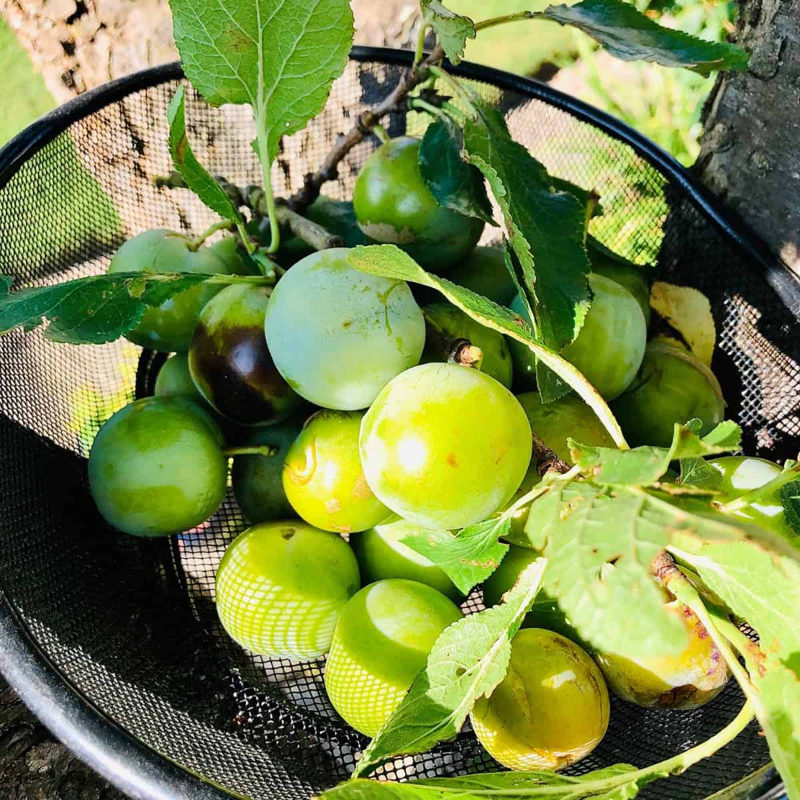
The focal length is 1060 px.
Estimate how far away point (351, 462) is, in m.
0.253
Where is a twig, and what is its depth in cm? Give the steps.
Pixel: (361, 131)
Edge pixels: (291, 207), (440, 45)
Span in the image = sqrt((440 - 291)^2 + (207 - 45)^2) = 220 px
True span ≈ 6.1 cm
Depth = focal length * true span / span in the image = 1060 * 6.1 / 220 = 29.4 cm
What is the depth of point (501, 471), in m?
0.222
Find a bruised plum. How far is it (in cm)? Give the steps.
Pixel: (239, 360)
Edge pixels: (221, 291), (257, 424)
Span in the image = sqrt((257 - 221)^2 + (424 - 291)^2) = 138 px
True span ≈ 3.4 cm
Depth = focal length * true span / span in the image = 1060 * 3.4 / 138 = 26.1 cm
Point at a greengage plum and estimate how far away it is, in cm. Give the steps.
Pixel: (444, 445)
Edge pixels: (361, 449), (531, 443)
Span in the image = sqrt((531 - 361)^2 + (449 - 443)^2) = 170 px
True span ≈ 3.6 cm
Depth = focal length * true span / span in the image = 1060 * 3.6 / 170 = 22.4 cm
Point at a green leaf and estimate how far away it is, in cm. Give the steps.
Pixel: (481, 315)
Edge pixels: (355, 247), (623, 437)
Span in the image = sqrt((623 - 355)^2 + (437 - 247)^2) = 329 px
True span ≈ 6.7 cm
Depth = focal length * true span / span in the image = 1060 * 6.7 / 329 = 21.6 cm
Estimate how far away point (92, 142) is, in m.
0.326
